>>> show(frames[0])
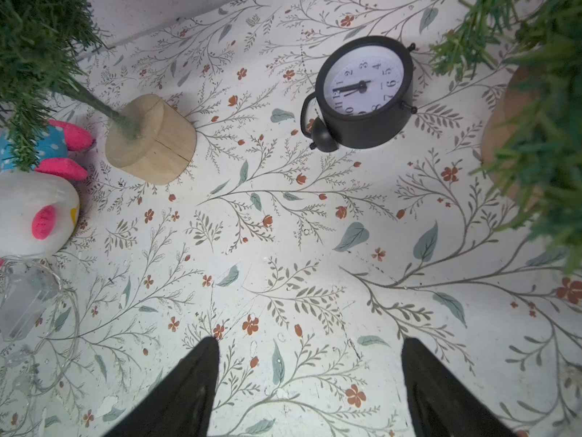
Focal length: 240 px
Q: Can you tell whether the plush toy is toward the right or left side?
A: left
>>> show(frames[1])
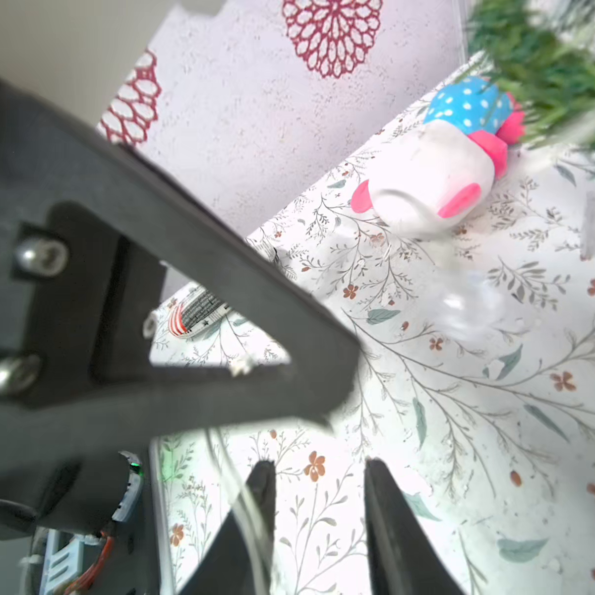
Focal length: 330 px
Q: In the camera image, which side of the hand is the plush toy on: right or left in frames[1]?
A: right
